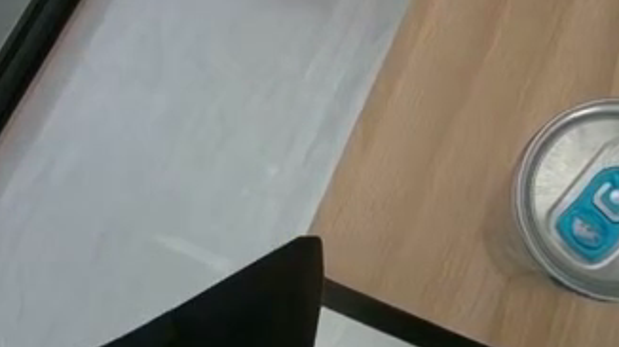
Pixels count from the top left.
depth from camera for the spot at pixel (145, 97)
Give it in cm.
It's 48.1 cm away.
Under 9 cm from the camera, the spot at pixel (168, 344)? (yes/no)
yes
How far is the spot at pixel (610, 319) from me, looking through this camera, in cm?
Roughly 25.6 cm.
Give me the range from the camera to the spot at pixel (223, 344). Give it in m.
Roughly 0.072 m from the viewpoint.
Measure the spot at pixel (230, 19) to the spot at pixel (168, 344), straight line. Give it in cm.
I get 43.0 cm.
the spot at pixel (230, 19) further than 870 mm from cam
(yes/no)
no
